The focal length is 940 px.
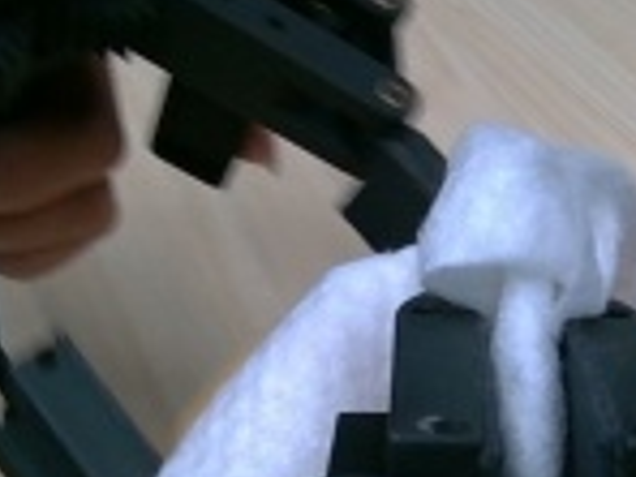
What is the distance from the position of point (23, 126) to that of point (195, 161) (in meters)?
0.04

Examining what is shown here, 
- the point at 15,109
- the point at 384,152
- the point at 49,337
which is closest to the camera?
the point at 384,152

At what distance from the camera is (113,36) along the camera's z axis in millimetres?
167

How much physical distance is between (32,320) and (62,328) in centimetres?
1.1

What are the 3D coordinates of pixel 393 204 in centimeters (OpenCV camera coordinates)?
(1.4, -0.6, 16.7)

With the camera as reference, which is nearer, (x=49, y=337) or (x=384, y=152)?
(x=384, y=152)

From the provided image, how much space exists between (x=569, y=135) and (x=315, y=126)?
0.615 ft

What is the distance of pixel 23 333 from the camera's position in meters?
0.29

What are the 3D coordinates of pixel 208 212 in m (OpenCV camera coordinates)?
(-0.036, -0.008, 0.320)

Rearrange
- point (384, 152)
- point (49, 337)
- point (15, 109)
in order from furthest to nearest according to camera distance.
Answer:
1. point (49, 337)
2. point (15, 109)
3. point (384, 152)

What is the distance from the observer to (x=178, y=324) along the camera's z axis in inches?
11.16

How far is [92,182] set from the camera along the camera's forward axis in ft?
0.67

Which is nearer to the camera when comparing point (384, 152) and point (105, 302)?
point (384, 152)

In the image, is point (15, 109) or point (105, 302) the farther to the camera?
point (105, 302)

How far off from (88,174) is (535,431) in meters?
0.14

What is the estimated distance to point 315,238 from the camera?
306 mm

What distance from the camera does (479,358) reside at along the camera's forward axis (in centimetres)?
8.4

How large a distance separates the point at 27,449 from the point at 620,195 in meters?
0.08

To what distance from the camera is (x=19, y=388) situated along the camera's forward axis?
4.98 inches

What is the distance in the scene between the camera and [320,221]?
1.022ft

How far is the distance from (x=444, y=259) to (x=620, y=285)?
0.080 ft

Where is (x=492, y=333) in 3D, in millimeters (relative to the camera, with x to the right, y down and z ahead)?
(17, 9, 91)

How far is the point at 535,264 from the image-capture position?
0.300 feet
